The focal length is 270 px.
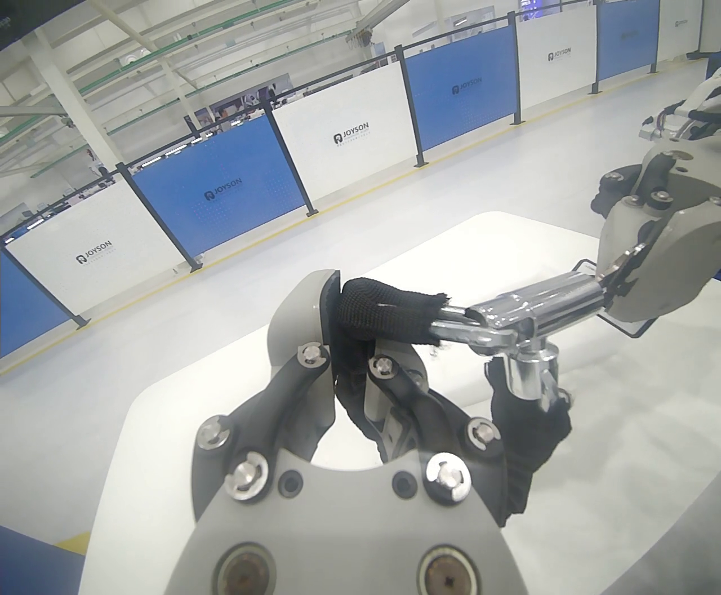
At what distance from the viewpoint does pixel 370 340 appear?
0.114 m

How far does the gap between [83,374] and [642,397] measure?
3.127 metres

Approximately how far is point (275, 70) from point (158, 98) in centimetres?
162.8

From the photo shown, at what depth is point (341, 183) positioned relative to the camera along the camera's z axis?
3.230 metres

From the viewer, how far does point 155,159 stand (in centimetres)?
253.8

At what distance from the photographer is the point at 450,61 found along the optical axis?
280.4cm

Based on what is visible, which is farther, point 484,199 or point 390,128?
point 390,128

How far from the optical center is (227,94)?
3.632 m

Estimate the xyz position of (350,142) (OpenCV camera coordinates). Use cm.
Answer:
(0.8, -175.5, 300.9)

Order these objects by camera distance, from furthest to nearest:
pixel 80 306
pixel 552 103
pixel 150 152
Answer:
pixel 552 103
pixel 80 306
pixel 150 152

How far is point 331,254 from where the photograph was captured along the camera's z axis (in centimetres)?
229.6

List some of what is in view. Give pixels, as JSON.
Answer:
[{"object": "chrome lock", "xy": [541, 305]}]

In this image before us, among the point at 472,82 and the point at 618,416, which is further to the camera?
the point at 472,82

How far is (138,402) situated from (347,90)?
3258mm

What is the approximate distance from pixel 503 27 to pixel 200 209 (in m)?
3.938

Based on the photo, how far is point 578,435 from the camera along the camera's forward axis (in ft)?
0.901

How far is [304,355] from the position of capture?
96mm

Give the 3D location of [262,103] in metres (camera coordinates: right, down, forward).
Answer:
(-0.862, -1.919, 2.586)
